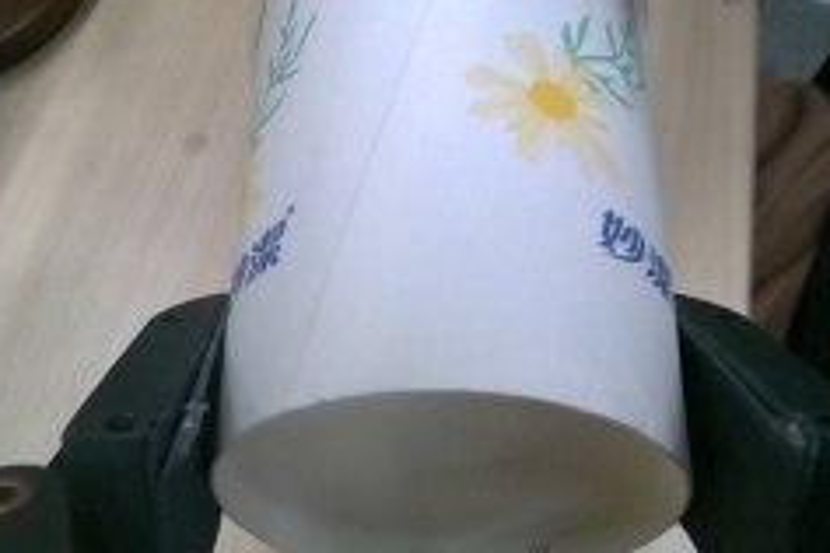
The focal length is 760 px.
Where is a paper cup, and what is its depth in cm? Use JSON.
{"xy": [453, 449], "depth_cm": 6.8}
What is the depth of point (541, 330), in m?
0.063
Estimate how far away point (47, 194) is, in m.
0.181
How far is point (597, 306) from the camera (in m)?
0.067
